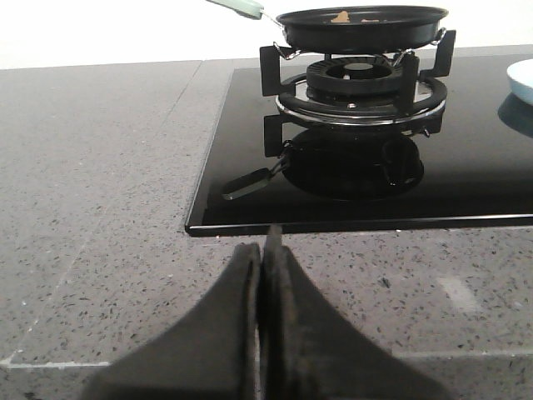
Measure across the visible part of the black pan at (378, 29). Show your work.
Real size ≈ 13.5 cm
Edge pixels: (285, 30), (437, 30)
Size in the image = 437 − 285 = 152 px
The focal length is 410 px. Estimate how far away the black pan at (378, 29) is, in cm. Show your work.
Depth = focal length × real size ÷ size in the image = 410 × 13.5 ÷ 152 = 36.4 cm
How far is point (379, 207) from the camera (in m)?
0.26
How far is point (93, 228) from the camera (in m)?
0.26
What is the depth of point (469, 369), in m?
0.16
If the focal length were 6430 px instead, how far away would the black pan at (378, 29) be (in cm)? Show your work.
Depth = focal length × real size ÷ size in the image = 6430 × 13.5 ÷ 152 = 571.1 cm
